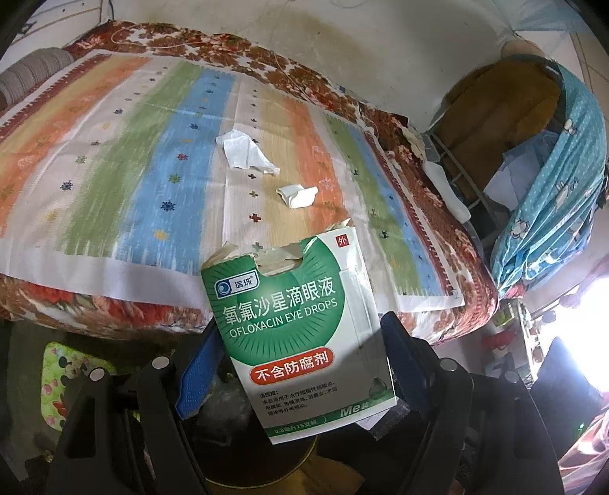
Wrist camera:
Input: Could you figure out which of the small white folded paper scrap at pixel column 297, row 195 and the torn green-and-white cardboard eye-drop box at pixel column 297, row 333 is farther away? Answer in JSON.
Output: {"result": "small white folded paper scrap"}
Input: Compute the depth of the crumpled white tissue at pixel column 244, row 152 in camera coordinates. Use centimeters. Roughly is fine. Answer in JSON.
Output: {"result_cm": 46}
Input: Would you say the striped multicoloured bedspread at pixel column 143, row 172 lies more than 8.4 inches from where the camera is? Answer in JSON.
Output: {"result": true}
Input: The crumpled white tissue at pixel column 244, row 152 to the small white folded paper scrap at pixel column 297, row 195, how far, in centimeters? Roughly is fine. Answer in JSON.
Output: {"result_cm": 15}
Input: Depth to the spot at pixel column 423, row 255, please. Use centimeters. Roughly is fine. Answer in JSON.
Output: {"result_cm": 63}
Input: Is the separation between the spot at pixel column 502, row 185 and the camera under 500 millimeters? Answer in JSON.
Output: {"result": false}
